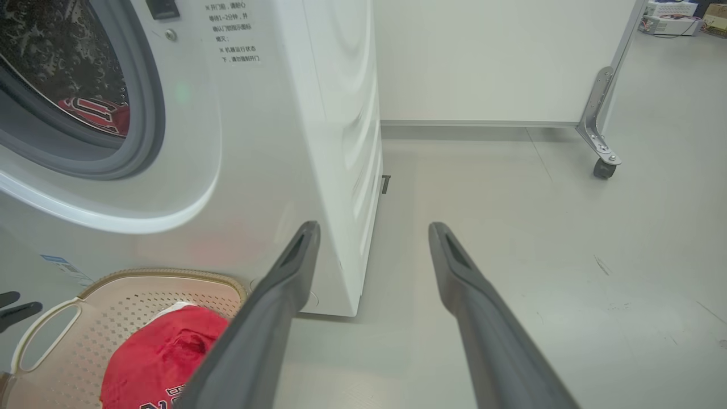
In this picture, how far from the camera is the red cloth at 93,114? Use centimeters. Reply in plain English.
Answer: Close to 37.6 cm.
Is the spot at pixel 414,57 or is the spot at pixel 129,375 the farther one from the camera? Reply in plain English.
Answer: The spot at pixel 414,57 is further away.
Relative to the camera, is the spot at pixel 371,52 farther off than the spot at pixel 565,44? Reply YES or NO.
Answer: NO
What's the straight distance from the red cloth at 93,114 over to the spot at pixel 565,44? Use centimeters. Reply in plain English.
Answer: The distance is about 98.4 cm.
In this picture, how far from the camera is the spot at pixel 551,143? Use centimeters. Reply in plain English.
Answer: Around 86.8 cm.
